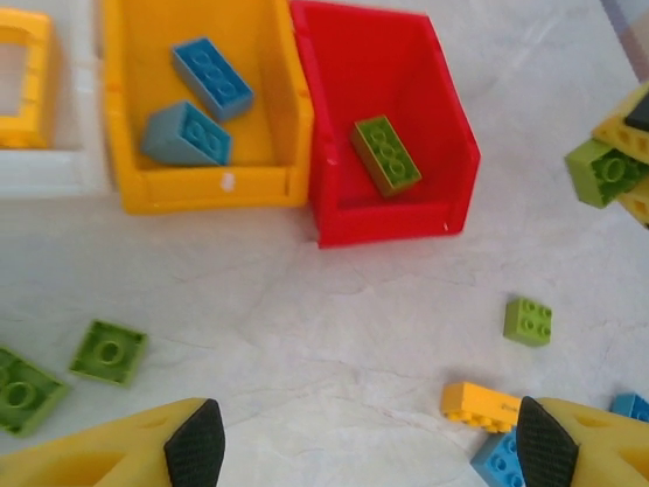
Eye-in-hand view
Operator: If a divider were set up midway between the small green square brick @ (529,320) and the single darker green brick @ (386,153), which compartment would the small green square brick @ (529,320) end up in, from the camera's view: right or left?
Robot: Right
Operator: Treating the image as a 2D array with row 0 at the bottom, is the blue brick @ (502,459) in a lower-numbered row than the single darker green brick @ (386,153)?
Robot: Yes
Operator: If the robot was trying to centre the yellow brick @ (481,403), did its aim overshoot to the right?
Robot: No
Operator: Which way would you flick the blue brick @ (502,459), left or right from the camera's view, to widen its gap to the single darker green brick @ (386,153)?
Robot: Right
